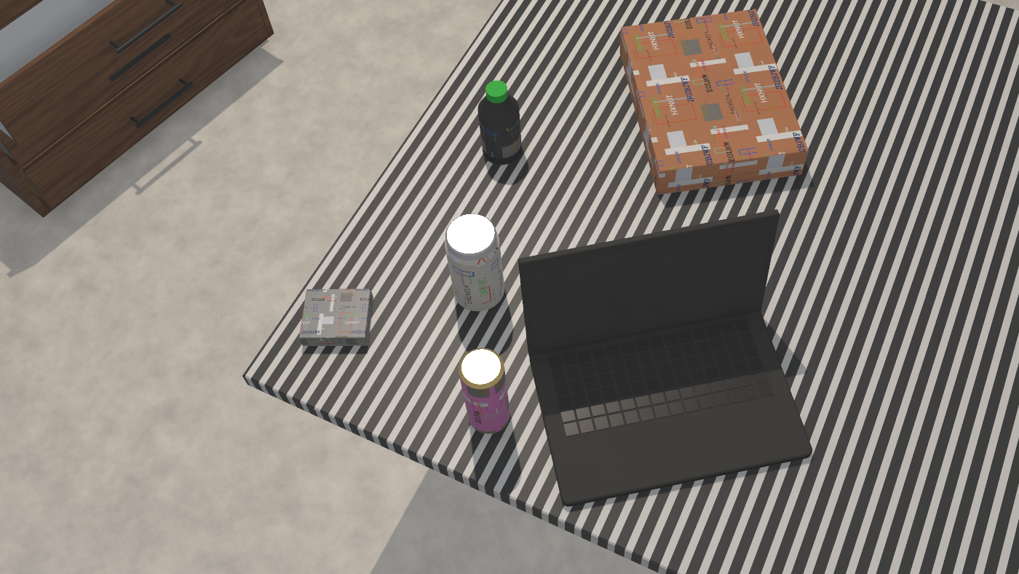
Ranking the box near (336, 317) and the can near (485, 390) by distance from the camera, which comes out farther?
the box

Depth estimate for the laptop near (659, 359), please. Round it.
1.3 m

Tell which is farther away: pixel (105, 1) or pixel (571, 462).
pixel (105, 1)

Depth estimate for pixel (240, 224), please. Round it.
2.2 m

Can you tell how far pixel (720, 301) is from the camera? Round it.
1.3 m

